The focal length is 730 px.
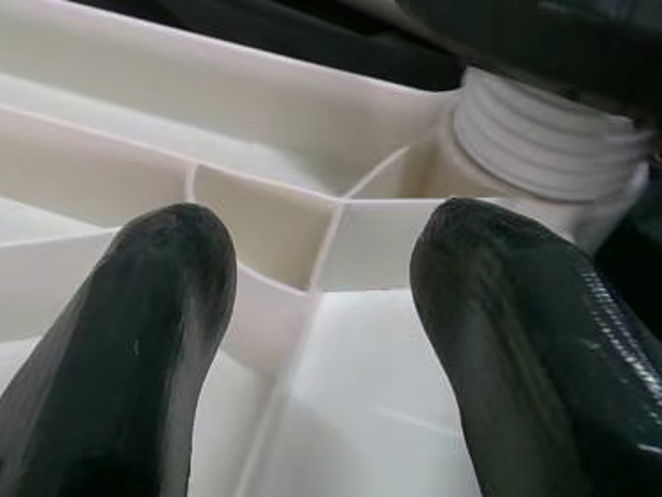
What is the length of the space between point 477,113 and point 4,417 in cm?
14.5

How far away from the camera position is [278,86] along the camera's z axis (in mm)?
206

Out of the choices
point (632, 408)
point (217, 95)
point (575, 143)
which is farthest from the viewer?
point (217, 95)

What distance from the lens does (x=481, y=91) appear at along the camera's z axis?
177mm

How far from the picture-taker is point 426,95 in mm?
205

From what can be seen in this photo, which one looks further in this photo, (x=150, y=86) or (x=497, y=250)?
(x=150, y=86)

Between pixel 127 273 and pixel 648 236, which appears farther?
pixel 648 236

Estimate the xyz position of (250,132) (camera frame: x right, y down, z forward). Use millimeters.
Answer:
(-25, -37, 228)

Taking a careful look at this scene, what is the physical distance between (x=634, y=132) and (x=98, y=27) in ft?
0.471

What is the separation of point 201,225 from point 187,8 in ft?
0.646

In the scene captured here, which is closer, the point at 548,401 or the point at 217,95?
the point at 548,401

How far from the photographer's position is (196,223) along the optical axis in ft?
0.302

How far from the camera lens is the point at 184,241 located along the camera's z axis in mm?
85

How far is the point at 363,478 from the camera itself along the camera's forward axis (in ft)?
0.468

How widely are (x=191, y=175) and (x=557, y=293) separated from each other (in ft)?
0.411

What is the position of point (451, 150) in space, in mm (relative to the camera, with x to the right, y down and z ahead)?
(33, -27, 199)

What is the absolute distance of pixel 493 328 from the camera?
0.248 ft

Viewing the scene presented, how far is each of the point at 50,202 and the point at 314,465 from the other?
10.7 centimetres

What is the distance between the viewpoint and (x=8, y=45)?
0.684 ft

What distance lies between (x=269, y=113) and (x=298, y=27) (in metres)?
0.063

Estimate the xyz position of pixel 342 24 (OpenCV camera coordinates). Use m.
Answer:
(0.005, -0.085, 0.272)

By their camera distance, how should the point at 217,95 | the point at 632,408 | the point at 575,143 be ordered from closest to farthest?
the point at 632,408 < the point at 575,143 < the point at 217,95

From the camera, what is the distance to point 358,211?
6.89 inches
